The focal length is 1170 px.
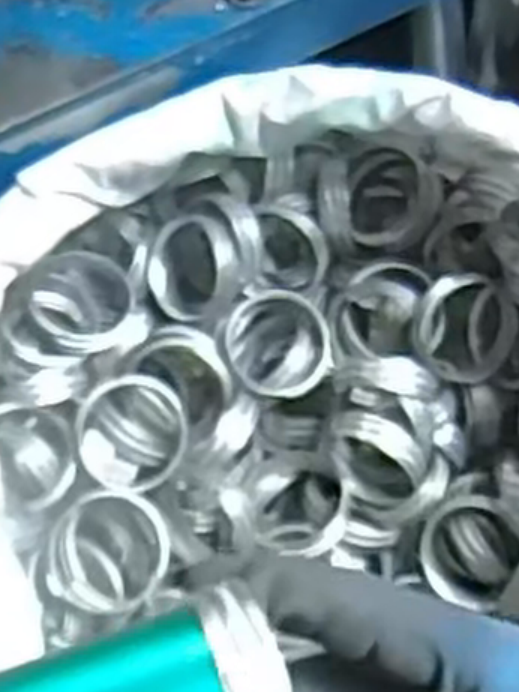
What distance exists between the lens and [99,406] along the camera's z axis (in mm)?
614

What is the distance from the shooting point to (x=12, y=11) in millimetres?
581

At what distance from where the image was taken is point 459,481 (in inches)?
24.81

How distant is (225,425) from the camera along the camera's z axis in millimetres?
612

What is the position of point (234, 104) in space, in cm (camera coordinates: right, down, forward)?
(-1.3, -12.4, 59.2)

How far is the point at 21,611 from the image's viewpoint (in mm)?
560

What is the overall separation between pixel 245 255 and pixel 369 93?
0.11 m

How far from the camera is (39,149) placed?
0.59 m

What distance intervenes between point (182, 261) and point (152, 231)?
0.03 meters

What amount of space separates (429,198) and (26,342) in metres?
0.24

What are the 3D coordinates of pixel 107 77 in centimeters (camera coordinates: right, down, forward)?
(-7.5, -13.2, 56.7)

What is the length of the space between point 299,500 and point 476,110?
23.3cm

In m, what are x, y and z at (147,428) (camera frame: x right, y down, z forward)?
(-0.059, 0.043, 0.637)

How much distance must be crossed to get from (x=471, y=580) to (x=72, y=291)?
26.4cm

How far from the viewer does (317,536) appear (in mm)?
609

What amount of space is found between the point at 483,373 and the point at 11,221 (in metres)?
0.26

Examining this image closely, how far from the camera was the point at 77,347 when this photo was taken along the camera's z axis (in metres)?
0.65

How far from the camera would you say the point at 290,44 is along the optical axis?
0.62 metres
